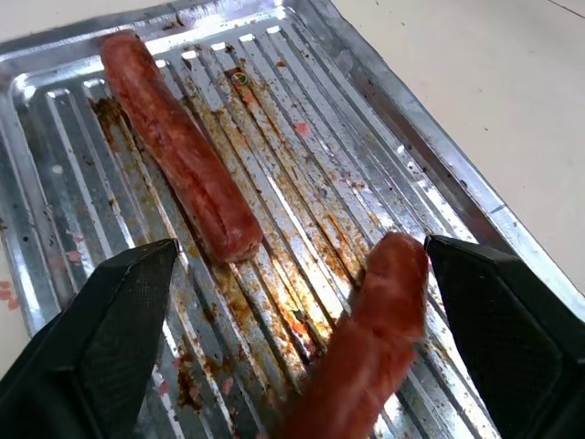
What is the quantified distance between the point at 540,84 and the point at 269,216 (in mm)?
146

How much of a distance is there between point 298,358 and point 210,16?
144 millimetres

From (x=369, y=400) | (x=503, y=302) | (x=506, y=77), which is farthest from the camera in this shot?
(x=506, y=77)

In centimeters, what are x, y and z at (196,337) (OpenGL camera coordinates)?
(-2.7, -3.5, -10.7)

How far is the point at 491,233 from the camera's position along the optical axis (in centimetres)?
12.2

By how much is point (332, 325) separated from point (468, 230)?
0.194 ft

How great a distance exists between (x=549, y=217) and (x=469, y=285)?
0.274ft

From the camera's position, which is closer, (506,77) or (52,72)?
(52,72)

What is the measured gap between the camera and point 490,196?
126 millimetres

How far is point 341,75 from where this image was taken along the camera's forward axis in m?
0.155

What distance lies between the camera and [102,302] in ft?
0.205

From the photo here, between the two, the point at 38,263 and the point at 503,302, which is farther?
the point at 38,263

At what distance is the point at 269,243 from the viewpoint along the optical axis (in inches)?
4.80

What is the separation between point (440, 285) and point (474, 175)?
49 mm

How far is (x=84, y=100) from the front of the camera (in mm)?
139

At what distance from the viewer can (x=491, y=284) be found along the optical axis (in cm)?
7.0

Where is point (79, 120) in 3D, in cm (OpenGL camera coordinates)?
(-7.9, 3.8, -13.5)

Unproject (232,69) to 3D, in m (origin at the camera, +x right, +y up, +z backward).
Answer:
(-0.023, 0.064, -0.152)

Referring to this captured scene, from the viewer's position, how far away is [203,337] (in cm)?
10.7

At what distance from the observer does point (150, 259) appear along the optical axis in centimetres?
8.4

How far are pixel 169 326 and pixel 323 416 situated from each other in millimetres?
51

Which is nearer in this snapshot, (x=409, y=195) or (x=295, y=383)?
(x=295, y=383)

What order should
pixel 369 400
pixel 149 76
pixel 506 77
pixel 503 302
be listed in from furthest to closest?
pixel 506 77, pixel 149 76, pixel 369 400, pixel 503 302
